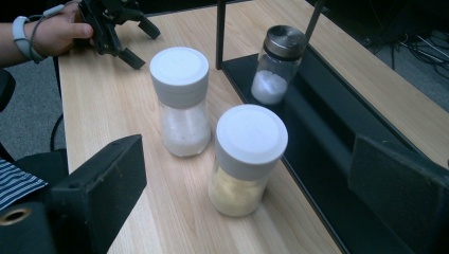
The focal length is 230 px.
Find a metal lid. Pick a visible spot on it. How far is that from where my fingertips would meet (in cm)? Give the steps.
Where the fingertips would meet: at (242, 145), depth ~ 11.2 cm
Metal lid: at (285, 42), depth ~ 28.6 cm
Ahead = object depth - fingertip depth = 28.6 - 11.2 = 17.4 cm
Right of the fingertips ~ 6.8 cm
Down from the fingertips ~ -11.5 cm
Straight-line distance = sqrt(ahead**2 + right**2 + down**2) = sqrt(17.4**2 + 6.8**2 + (-11.5)**2) = 21.9 cm
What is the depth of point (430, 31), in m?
1.674
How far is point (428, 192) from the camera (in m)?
0.062
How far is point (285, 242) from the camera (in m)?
0.256
